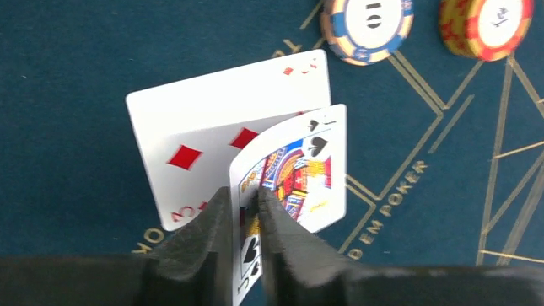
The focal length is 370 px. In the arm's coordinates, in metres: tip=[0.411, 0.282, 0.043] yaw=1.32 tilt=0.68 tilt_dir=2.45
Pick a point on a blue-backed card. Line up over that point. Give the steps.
Blue-backed card: pixel (290, 162)
Spot straight below the gripper: (244, 215)
Offset right in the image ≈ 0.024 m
Offset up in the image ≈ 0.018 m
Image right, in the arm's axes = (cos(yaw), sin(yaw)) = (cos(1.32), sin(1.32)) = (0.248, 0.969)
Image up, in the arm's axes = (-sin(yaw), cos(yaw)) = (-0.969, 0.248)
Move = offset right * image right + offset up * image up = 0.024 * (0.248, 0.969) + 0.018 * (-0.969, 0.248) = (-0.011, 0.028) m
Goal = tip + move = (0.411, 0.282) + (-0.011, 0.028) = (0.400, 0.310) m
Length of the move = sqrt((-0.011)^2 + 0.028^2) = 0.030 m
Lined up before the move (within 0.02 m)? 0.030 >= 0.02, so no
